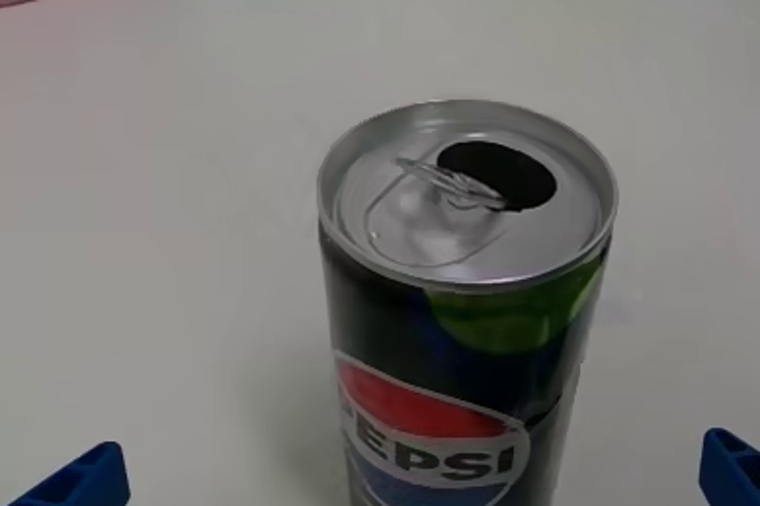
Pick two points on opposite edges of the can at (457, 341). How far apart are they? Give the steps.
Actual size ≈ 4.8 cm
Edge pixels: (331, 341), (587, 341)
Apparent size = 587 - 331 = 256 px
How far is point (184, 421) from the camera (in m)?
0.218
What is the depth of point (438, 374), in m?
0.130
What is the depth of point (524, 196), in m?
0.139
